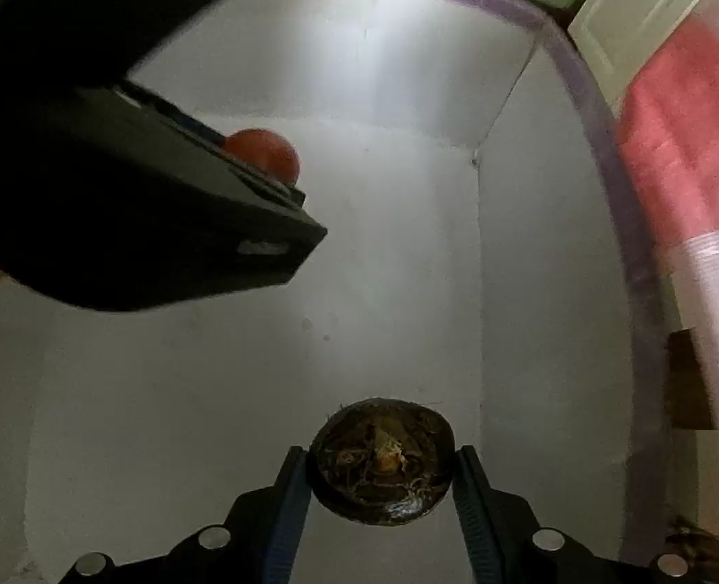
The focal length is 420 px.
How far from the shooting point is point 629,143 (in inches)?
2.92

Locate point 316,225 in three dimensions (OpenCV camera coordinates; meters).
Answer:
(-0.009, -0.014, 0.091)

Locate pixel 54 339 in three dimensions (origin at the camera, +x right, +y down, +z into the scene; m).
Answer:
(-0.168, 0.019, 0.189)

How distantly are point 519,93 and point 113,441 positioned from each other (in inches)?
11.09

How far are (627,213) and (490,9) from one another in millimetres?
132

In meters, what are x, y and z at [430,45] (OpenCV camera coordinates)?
(0.037, -0.140, 0.207)

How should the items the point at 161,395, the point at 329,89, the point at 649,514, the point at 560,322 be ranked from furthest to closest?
the point at 329,89
the point at 161,395
the point at 560,322
the point at 649,514

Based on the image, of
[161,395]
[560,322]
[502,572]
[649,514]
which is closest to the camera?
[502,572]

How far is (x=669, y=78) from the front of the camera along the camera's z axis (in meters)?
0.065

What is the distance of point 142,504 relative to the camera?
0.549 ft

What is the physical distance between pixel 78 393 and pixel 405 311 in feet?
0.592

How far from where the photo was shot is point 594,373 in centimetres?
13.2

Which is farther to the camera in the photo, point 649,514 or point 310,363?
point 310,363

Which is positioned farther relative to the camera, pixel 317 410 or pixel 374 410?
pixel 317 410

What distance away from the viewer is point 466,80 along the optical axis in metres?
0.223

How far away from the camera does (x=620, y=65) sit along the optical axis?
2.795 ft

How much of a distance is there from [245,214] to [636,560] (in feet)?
0.439

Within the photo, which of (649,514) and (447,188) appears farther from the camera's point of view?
(447,188)

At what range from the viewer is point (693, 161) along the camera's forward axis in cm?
6.2

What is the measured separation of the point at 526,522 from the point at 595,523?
0.055m

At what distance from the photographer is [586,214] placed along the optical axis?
150 mm

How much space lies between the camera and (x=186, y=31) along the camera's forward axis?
19.7 centimetres

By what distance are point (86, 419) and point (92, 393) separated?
0.014 m
